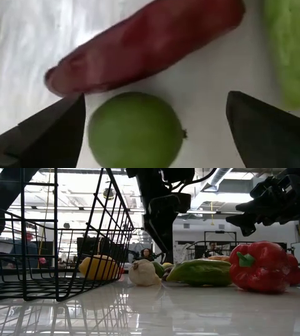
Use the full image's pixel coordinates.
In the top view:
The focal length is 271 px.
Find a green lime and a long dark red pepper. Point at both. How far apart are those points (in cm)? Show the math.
Green lime: pixel (136, 132), depth ≈ 13.9 cm
Long dark red pepper: pixel (145, 43), depth ≈ 14.0 cm
Gap across the image ≈ 4.6 cm
Depth gap = 14.0 − 13.9 = 0.1 cm
Total distance = √(gap across the image² + depth gap²) = √(4.6² + 0.1²) = 4.6 cm
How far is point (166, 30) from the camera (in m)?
0.139
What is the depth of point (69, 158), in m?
0.087
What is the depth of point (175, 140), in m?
0.144
